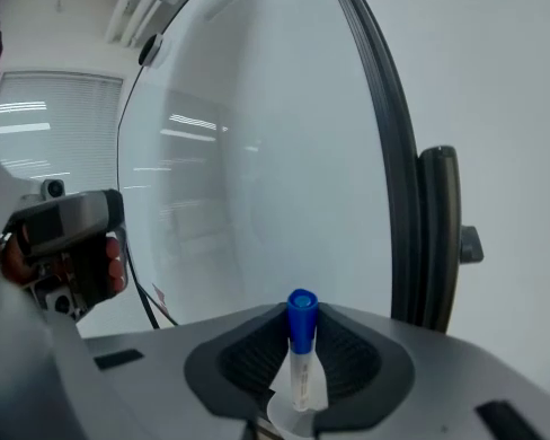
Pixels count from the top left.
Input: farther from camera: pixel 304,205 or pixel 162,297?
Output: pixel 162,297
Input: Depth to pixel 238,185, please. Use centimeters. Just the number.
Output: 17.0
Input: Pixel 174,140 vs pixel 259,81, which is nearer the lens?
Output: pixel 259,81
Input: Depth of pixel 310,181 from the viewer in centimeters? Just the number.
Output: 12.2
Input: Find the depth of pixel 320,199. Use centimeters. Just the number.
Output: 12.0
